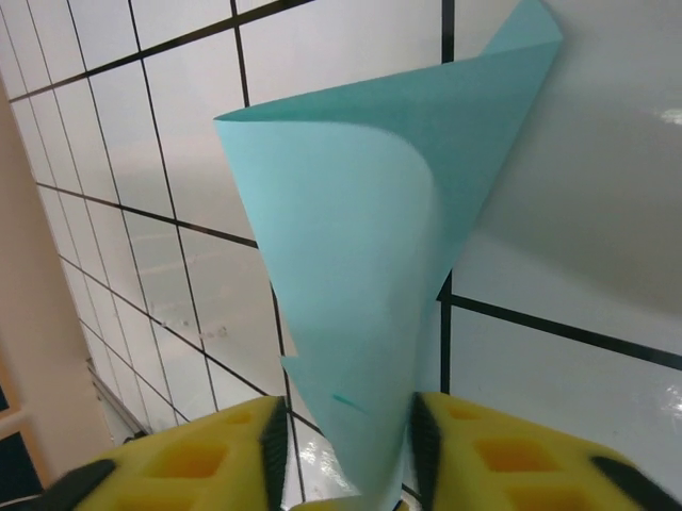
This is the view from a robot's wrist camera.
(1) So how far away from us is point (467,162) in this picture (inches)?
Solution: That's 4.2 inches.
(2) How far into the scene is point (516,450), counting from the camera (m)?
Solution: Close to 0.070 metres.
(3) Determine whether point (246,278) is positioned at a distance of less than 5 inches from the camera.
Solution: no
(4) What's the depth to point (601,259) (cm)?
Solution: I'd say 10.5 centimetres.
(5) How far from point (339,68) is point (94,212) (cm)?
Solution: Just about 34.7 centimetres.
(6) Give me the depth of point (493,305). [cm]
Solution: Approximately 13.0 centimetres.
